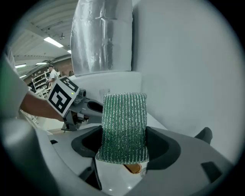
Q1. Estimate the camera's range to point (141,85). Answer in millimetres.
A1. Its depth is about 402 millimetres.

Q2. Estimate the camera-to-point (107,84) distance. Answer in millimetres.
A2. Roughly 293 millimetres.

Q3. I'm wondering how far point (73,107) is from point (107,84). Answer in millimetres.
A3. ~207 millimetres

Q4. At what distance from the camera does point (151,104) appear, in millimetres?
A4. That's 362 millimetres.

